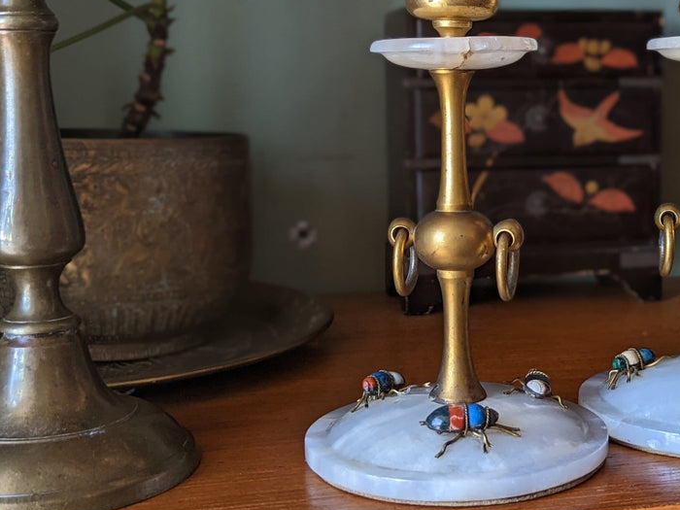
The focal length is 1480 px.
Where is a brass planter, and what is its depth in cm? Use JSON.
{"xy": [155, 237], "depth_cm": 52.8}
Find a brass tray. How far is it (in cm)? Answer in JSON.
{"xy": [232, 338], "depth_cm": 57.3}
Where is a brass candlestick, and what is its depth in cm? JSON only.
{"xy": [453, 248], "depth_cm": 43.6}
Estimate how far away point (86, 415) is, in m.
0.422
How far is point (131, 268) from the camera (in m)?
0.525
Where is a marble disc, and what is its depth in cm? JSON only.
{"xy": [463, 465], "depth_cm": 42.1}
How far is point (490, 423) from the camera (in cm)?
43.3
